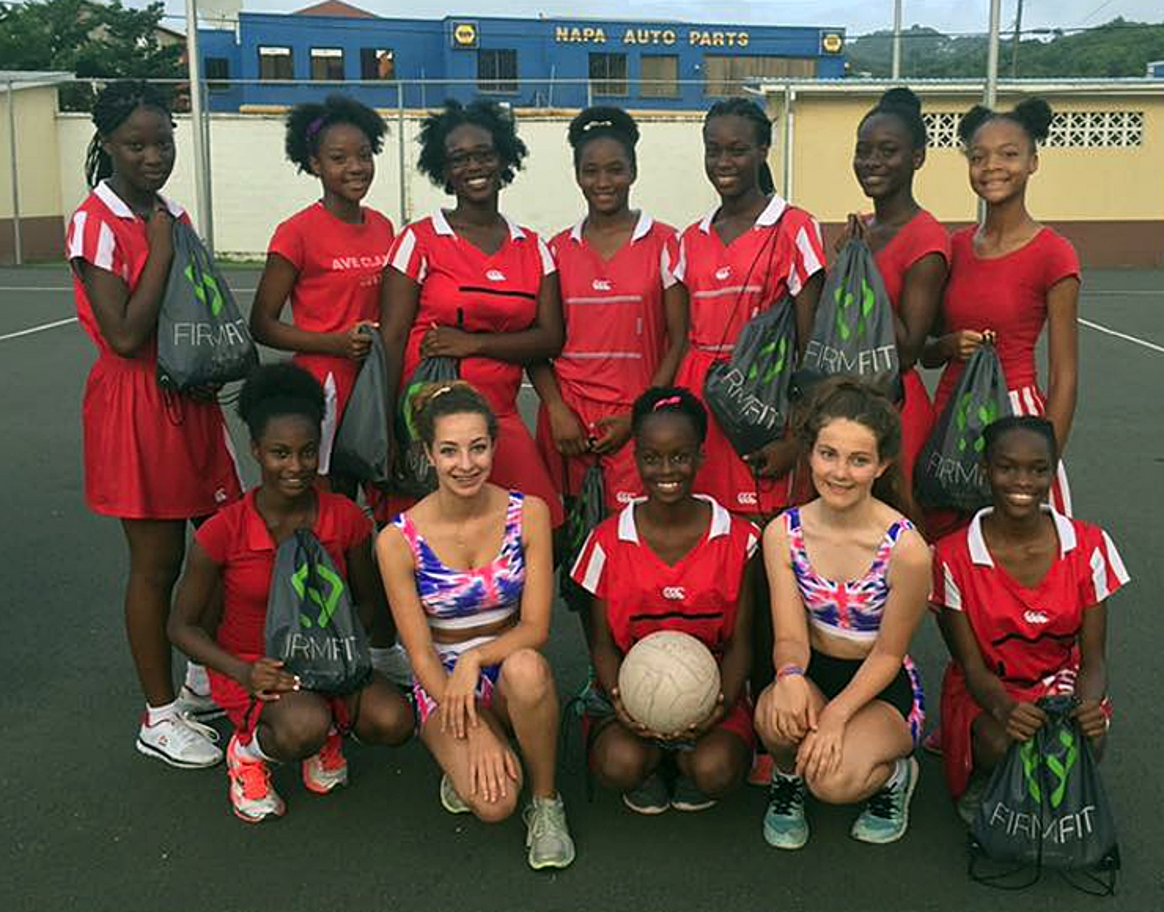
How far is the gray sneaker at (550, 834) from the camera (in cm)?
346.7
